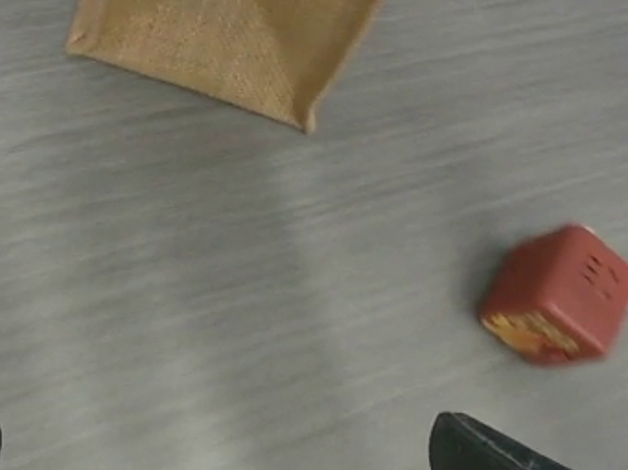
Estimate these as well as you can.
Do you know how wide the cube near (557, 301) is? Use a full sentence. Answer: The true width of the cube near (557, 301) is 7.3 cm.
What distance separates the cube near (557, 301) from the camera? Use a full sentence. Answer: Along the camera's viewing axis, the cube near (557, 301) is 37.5 cm out.
